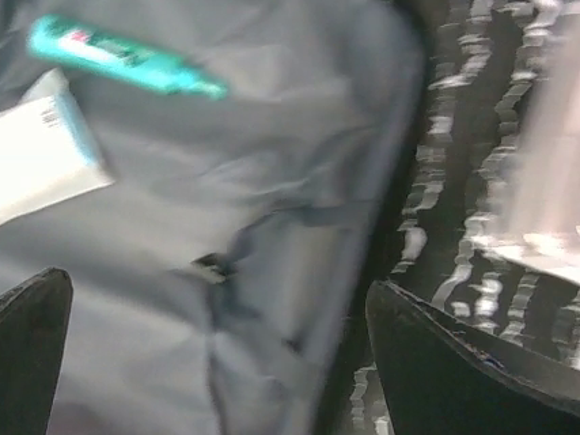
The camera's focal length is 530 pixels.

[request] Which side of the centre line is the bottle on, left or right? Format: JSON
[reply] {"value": "left"}
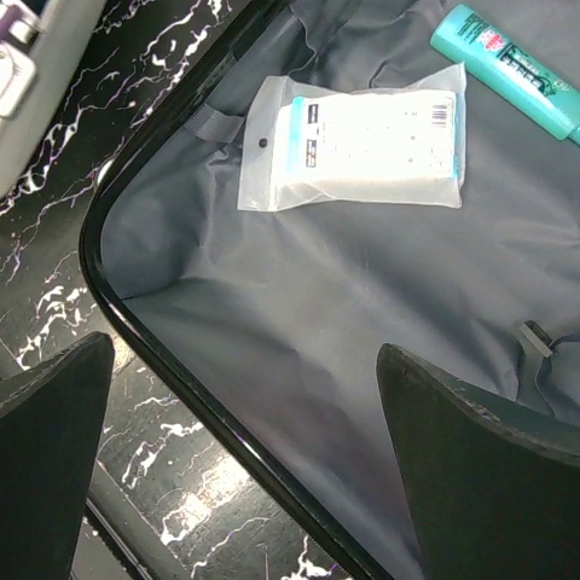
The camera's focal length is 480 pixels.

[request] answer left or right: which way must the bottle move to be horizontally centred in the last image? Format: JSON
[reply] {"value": "left"}
